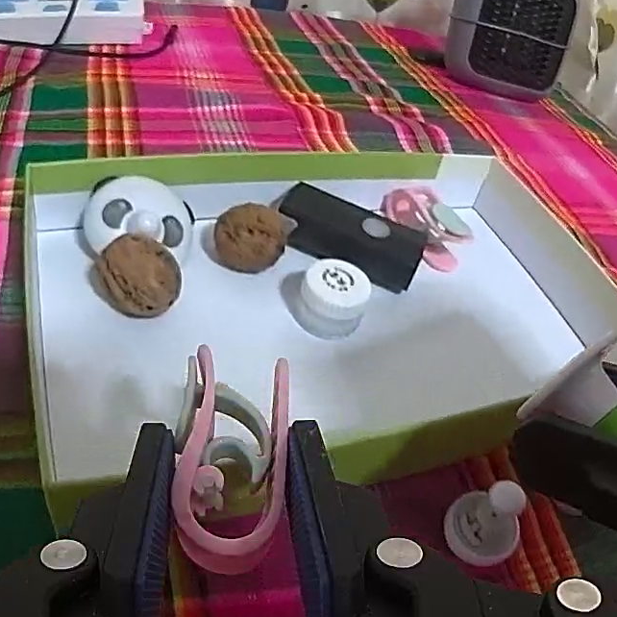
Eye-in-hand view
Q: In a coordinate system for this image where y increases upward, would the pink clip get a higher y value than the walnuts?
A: no
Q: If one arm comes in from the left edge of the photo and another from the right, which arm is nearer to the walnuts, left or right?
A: left
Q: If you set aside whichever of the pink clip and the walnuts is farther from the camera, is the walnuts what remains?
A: no
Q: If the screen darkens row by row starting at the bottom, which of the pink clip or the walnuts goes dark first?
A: the pink clip
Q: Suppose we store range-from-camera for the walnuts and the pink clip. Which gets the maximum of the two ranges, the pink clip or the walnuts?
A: the walnuts
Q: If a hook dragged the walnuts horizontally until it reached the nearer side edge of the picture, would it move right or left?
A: left
